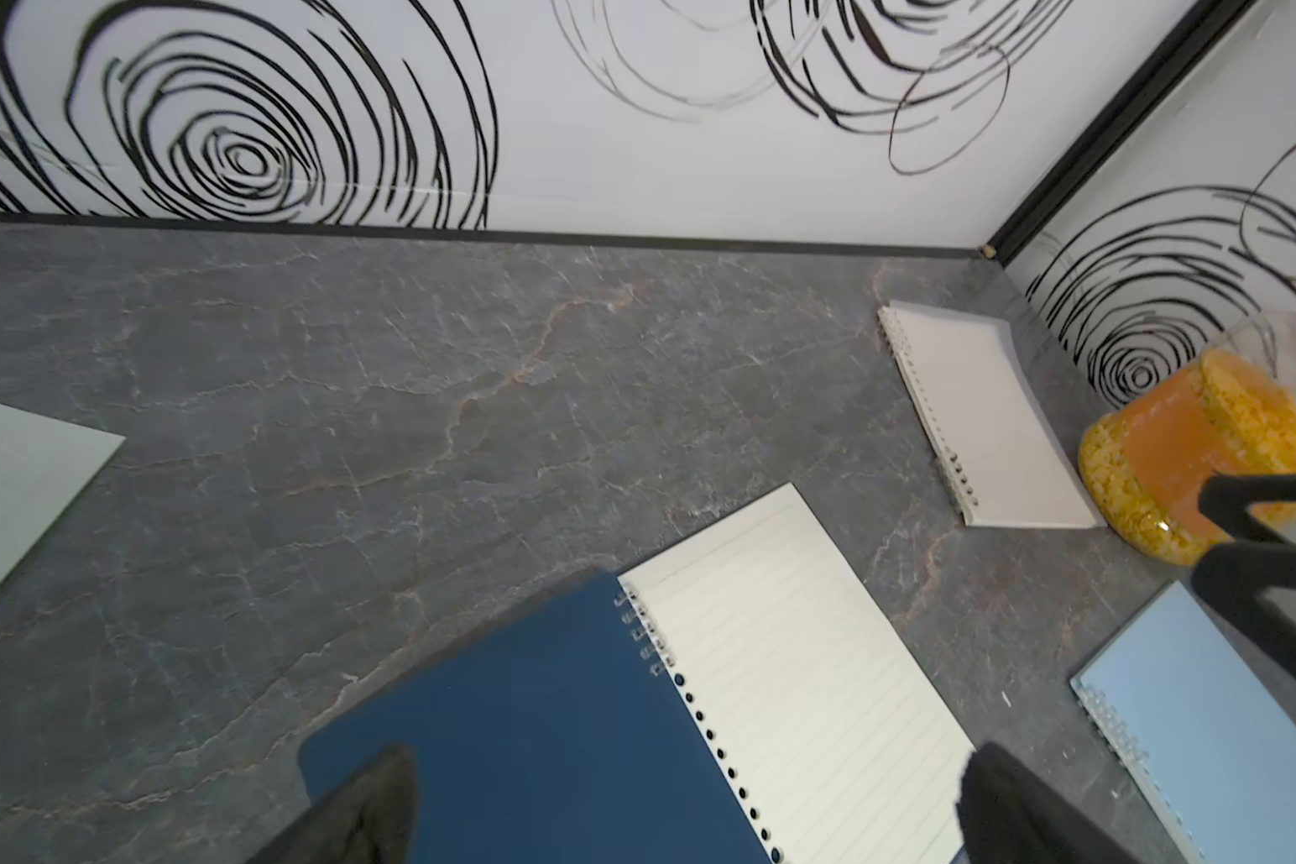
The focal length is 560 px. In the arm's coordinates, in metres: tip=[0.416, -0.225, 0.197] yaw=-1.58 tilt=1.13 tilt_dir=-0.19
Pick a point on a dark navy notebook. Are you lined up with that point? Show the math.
Dark navy notebook: pixel (584, 833)
Going straight down, the gripper lands at: (540, 831)
Offset right in the image ≈ 0.019 m
Offset up in the image ≈ 0.000 m
Image right, in the arm's axes = (cos(yaw), sin(yaw)) = (cos(-1.58), sin(-1.58)) = (-0.009, -1.000)
Image up, in the arm's axes = (-sin(yaw), cos(yaw)) = (1.000, -0.009)
Move = offset right × image right + offset up × image up = 0.019 × (-0.009, -1.000) + 0.000 × (1.000, -0.009) = (0.000, -0.019) m
Target = tip + move = (0.416, -0.225) + (0.000, -0.019) = (0.416, -0.244) m
Distance to move = √(0.000² + (-0.019)²) = 0.019 m
Lined up (within 0.02 m)? 0.019 < 0.02, so yes
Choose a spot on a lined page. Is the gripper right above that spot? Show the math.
Lined page: pixel (842, 746)
Going straight down, the gripper lands at: (540, 831)
Offset right in the image ≈ 0.155 m
Offset up in the image ≈ 0.038 m
Image right, in the arm's axes = (cos(yaw), sin(yaw)) = (cos(-1.58), sin(-1.58)) = (-0.009, -1.000)
Image up, in the arm's axes = (-sin(yaw), cos(yaw)) = (1.000, -0.009)
Move = offset right × image right + offset up × image up = 0.155 × (-0.009, -1.000) + 0.038 × (1.000, -0.009) = (0.037, -0.155) m
Target = tip + move = (0.416, -0.225) + (0.037, -0.155) = (0.453, -0.380) m
Distance to move = √(0.037² + (-0.155)²) = 0.159 m
Lined up (within 0.02 m)? 0.159 ≥ 0.02, so no
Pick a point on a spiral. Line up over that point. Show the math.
Spiral: pixel (254, 77)
Going straight down, the gripper lands at: (540, 831)
Offset right in the image ≈ -0.222 m
Offset up in the image ≈ 0.334 m
Image right, in the arm's axes = (cos(yaw), sin(yaw)) = (cos(-1.58), sin(-1.58)) = (-0.009, -1.000)
Image up, in the arm's axes = (-sin(yaw), cos(yaw)) = (1.000, -0.009)
Move = offset right × image right + offset up × image up = -0.222 × (-0.009, -1.000) + 0.334 × (1.000, -0.009) = (0.336, 0.219) m
Target = tip + move = (0.416, -0.225) + (0.336, 0.219) = (0.752, -0.006) m
Distance to move = √(0.336² + 0.219²) = 0.401 m
Lined up before the move (within 0.02 m)? 0.401 ≥ 0.02, so no
